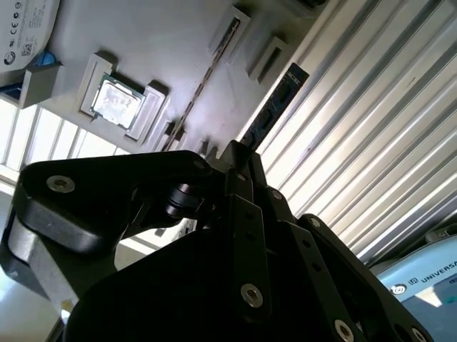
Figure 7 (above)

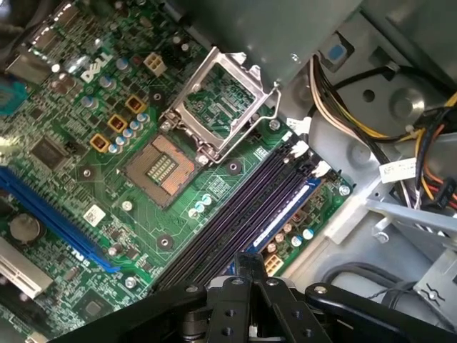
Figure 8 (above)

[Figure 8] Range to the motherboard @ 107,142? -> 196 mm
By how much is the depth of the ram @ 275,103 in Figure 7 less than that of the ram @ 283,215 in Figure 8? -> 41 mm
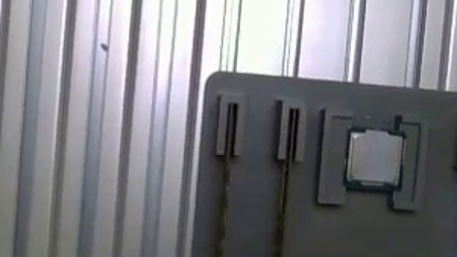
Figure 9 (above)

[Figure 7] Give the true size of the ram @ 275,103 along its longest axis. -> 48 mm
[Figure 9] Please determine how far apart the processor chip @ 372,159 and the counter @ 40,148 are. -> 202 mm
